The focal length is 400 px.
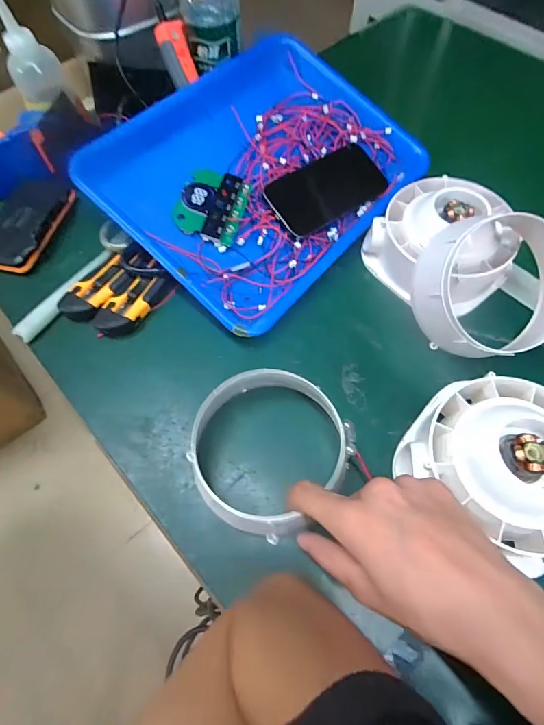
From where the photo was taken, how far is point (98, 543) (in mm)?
1031

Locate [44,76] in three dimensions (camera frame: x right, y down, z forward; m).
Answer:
(-0.260, -0.327, 0.453)

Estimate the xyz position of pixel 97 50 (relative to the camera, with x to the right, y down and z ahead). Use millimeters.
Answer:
(-209, -374, 475)

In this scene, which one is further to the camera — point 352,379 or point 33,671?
point 33,671

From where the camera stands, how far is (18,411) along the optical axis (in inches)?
40.63

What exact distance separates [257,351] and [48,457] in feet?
3.123

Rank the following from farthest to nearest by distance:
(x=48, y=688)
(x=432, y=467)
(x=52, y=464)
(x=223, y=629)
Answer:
(x=52, y=464) > (x=48, y=688) > (x=432, y=467) > (x=223, y=629)

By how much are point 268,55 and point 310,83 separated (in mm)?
58

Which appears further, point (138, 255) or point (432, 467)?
point (138, 255)

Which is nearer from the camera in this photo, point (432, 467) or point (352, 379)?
point (432, 467)

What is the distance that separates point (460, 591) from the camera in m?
0.193

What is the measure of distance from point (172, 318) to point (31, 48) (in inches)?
13.33

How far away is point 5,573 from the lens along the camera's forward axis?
96.2 cm

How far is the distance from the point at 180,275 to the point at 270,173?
0.172m

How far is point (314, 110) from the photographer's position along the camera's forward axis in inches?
18.68

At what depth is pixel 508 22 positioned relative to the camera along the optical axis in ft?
2.242

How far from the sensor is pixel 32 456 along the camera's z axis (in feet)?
3.562

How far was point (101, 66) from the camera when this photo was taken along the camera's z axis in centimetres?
48.7

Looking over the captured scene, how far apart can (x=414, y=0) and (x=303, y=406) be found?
2.634 ft

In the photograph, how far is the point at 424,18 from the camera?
0.726 meters

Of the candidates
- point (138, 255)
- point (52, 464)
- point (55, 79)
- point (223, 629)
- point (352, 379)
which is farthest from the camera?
point (52, 464)

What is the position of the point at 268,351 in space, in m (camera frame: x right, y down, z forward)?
(-0.004, -0.010, 0.384)

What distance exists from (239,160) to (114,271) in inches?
7.38
